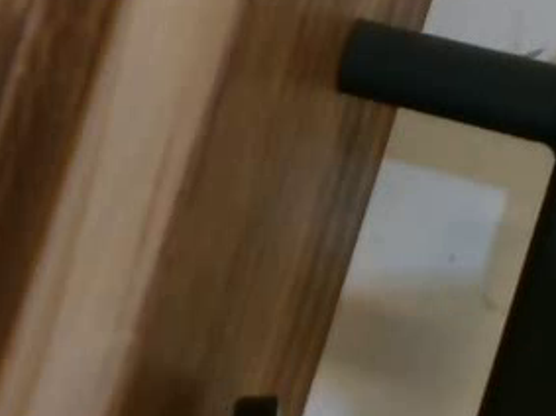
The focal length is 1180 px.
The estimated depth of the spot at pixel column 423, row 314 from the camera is 0.268 m.
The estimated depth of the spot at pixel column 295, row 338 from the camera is 0.238 m.
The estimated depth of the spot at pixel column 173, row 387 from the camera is 0.178 m.
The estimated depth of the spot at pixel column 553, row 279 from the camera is 0.192 m.
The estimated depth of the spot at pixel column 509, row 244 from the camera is 0.265 m.
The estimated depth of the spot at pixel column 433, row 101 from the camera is 0.206 m.
